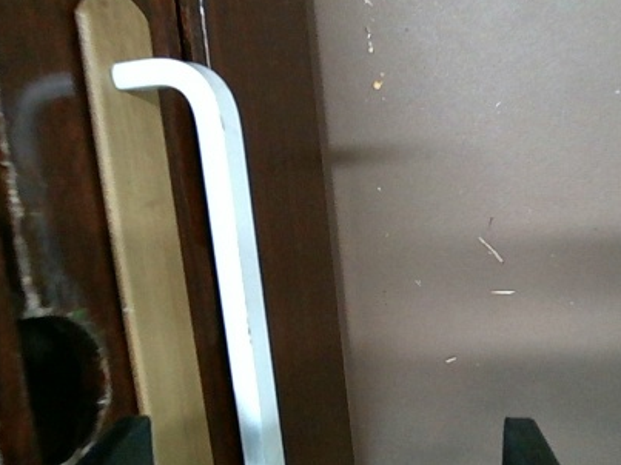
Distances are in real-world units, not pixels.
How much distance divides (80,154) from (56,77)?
0.80 inches

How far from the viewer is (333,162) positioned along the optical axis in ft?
1.037

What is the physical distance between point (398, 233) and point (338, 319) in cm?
6.1

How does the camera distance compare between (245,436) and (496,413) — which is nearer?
(245,436)

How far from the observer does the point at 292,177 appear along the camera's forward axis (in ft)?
0.897

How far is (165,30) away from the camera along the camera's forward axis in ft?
0.641

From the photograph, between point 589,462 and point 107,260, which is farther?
point 589,462

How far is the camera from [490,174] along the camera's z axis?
0.943 feet

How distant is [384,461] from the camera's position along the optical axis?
0.342 metres

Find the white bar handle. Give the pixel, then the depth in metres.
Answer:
(231, 294), 0.173 metres

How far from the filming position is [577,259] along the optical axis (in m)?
0.281

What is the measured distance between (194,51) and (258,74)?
0.135ft

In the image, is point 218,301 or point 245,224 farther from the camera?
point 218,301

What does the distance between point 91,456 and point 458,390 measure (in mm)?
224

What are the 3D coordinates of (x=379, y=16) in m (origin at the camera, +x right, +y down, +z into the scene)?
(0.035, -0.108, 0.291)

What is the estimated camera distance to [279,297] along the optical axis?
254 mm

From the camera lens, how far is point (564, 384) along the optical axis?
29.6 centimetres

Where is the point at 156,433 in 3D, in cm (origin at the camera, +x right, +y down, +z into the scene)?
(-4.4, 5.8, 18.0)
